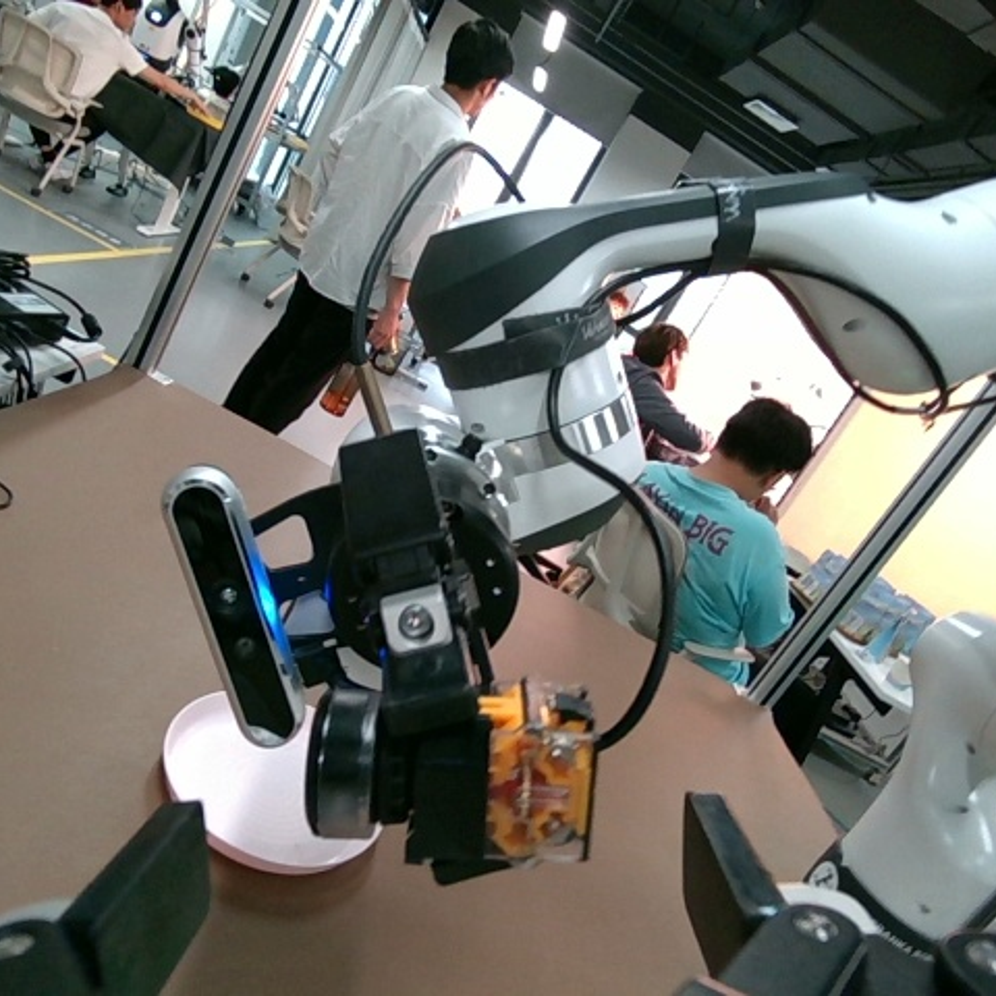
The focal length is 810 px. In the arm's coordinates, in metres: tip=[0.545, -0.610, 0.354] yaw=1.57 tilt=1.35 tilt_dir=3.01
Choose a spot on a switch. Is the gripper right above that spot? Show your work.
Switch: pixel (536, 779)
Where the gripper would land: below the image
Error right in the image: about 0.062 m
Error up in the image: about 0.116 m
Image right, in the arm's axes = (cos(yaw), sin(yaw)) = (cos(1.57), sin(1.57)) = (0.001, 1.000)
Image up, in the arm's axes = (-sin(yaw), cos(yaw)) = (-1.000, 0.001)
Move = error right * image right + error up * image up = 0.062 * (0.001, 1.000) + 0.116 * (-1.000, 0.001) = (-0.116, 0.062) m
New position = tip + move = (0.545, -0.610) + (-0.116, 0.062) = (0.429, -0.548) m
Distance to move = sqrt((-0.116)^2 + 0.062^2) = 0.132 m
Lined up (within 0.02 m)? 0.132 >= 0.02, so no
